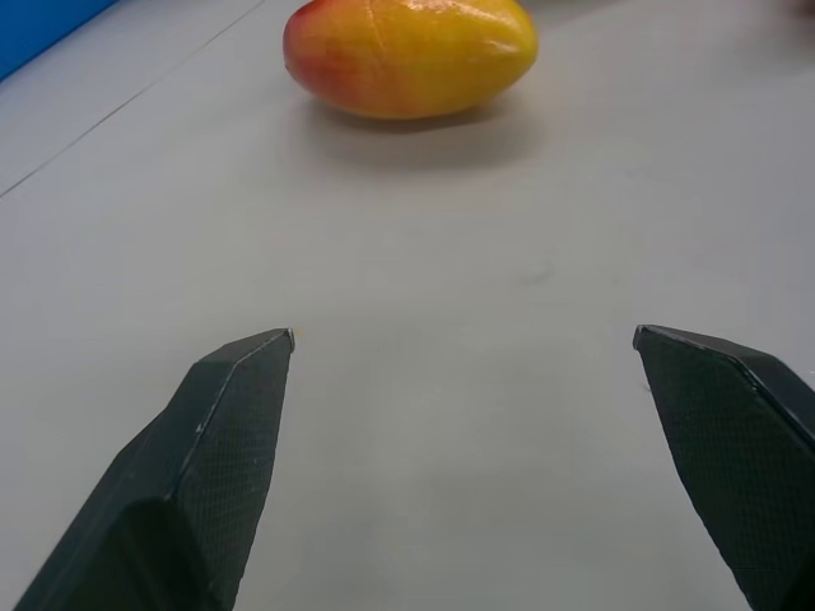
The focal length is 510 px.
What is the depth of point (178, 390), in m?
0.07
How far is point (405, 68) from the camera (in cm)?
18.5
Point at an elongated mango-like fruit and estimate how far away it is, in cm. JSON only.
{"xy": [375, 57], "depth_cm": 18.7}
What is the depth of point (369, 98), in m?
0.20
